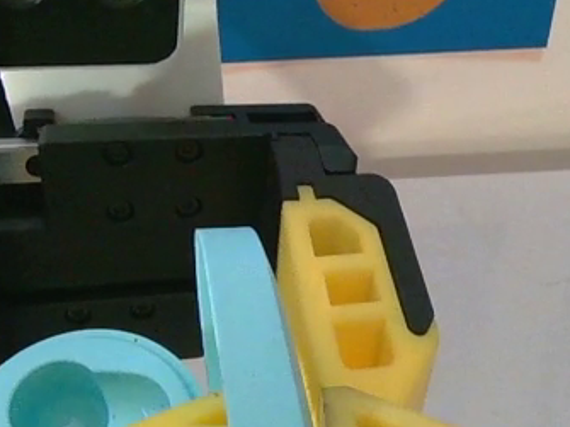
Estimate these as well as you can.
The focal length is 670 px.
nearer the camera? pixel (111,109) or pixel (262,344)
Pixel (262,344)
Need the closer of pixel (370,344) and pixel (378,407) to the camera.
Pixel (378,407)
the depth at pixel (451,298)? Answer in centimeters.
61.5 centimeters
